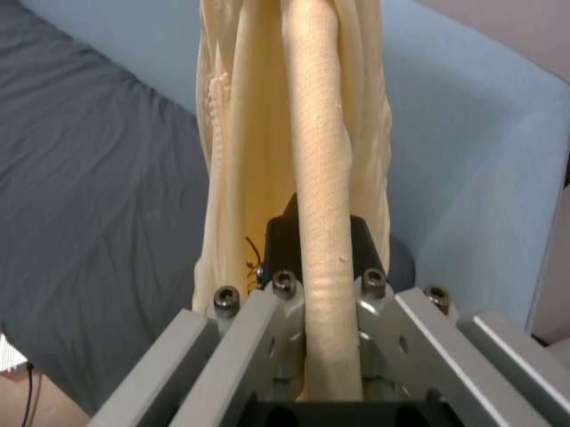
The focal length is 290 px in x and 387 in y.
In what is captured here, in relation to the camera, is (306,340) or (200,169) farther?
(200,169)

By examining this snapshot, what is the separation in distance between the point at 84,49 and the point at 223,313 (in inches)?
43.00

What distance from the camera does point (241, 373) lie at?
64 mm

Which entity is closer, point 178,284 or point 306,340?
point 306,340

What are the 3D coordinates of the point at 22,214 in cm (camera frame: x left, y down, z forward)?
(57.7, 0.2, 63.9)

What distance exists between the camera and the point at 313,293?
9.1cm

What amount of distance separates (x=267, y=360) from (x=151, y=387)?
0.03m

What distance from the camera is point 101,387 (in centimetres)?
53.7

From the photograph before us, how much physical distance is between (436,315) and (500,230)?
0.52 metres

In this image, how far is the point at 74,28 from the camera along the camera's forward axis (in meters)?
0.92

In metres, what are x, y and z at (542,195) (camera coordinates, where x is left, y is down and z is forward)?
(-0.426, -0.023, 0.465)

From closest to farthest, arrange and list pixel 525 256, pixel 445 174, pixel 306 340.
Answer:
1. pixel 306 340
2. pixel 525 256
3. pixel 445 174

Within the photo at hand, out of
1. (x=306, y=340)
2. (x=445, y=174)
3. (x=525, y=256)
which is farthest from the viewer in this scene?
(x=445, y=174)

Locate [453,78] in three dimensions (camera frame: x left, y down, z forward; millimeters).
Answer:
(-324, -191, 538)

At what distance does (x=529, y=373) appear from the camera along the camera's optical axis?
62 mm

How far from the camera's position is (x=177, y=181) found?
70.7 centimetres

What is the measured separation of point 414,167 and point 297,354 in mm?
647

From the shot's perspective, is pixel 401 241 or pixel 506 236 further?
pixel 401 241

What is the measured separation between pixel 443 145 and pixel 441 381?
0.63 m

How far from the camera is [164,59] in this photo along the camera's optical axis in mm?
822

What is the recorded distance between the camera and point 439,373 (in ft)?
0.22

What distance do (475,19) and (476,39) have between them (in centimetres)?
4.5

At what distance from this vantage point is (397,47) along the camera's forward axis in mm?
559
